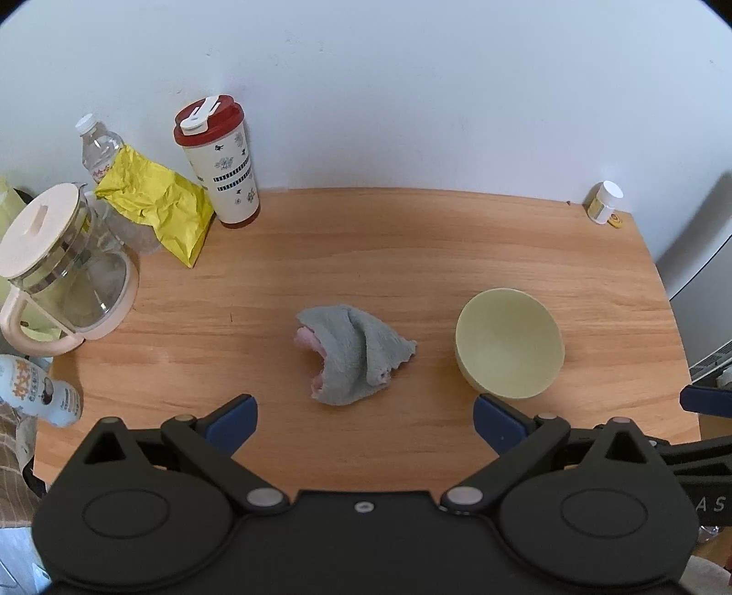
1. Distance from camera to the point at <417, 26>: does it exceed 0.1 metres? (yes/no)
yes
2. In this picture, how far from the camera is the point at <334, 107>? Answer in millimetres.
371
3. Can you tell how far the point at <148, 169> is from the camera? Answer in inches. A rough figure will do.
14
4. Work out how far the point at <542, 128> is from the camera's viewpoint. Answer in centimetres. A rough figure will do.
37
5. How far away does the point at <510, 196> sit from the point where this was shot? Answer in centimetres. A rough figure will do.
49
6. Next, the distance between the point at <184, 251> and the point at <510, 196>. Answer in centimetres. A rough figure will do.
49
